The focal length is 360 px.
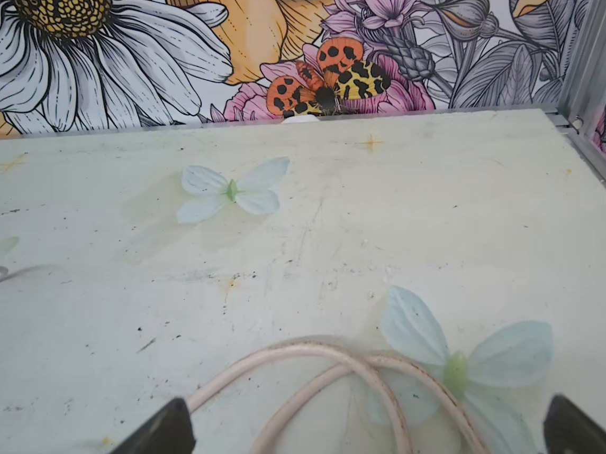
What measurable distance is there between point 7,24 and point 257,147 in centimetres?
29.0

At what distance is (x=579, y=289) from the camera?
211mm

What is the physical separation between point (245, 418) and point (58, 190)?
30.1cm

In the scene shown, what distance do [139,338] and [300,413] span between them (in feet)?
0.38

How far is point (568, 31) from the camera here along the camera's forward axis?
0.35 meters

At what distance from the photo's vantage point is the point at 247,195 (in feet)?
1.11

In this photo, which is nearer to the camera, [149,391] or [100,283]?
[149,391]

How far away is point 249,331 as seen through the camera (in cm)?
23.9

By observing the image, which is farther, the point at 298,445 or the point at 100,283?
the point at 100,283

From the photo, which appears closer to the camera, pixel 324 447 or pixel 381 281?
pixel 324 447

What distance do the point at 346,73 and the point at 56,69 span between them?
332 millimetres

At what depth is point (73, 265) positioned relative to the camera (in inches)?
12.18

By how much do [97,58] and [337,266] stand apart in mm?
376

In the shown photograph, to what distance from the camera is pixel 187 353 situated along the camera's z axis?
0.777 ft

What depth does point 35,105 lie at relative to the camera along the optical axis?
49.7 centimetres

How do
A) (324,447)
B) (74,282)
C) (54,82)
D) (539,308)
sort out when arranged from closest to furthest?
(324,447) < (539,308) < (74,282) < (54,82)

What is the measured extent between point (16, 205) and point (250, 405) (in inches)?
12.08

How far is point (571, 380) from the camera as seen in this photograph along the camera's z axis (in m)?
0.18

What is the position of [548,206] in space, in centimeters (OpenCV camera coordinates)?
(20.6, -1.5, 26.5)

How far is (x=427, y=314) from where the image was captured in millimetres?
222

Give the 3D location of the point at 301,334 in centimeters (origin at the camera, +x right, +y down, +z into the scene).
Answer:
(0.1, 6.4, 23.1)

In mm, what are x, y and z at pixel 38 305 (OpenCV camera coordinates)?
(-178, 50, 286)

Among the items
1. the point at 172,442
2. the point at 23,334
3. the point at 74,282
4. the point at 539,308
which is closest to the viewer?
the point at 172,442
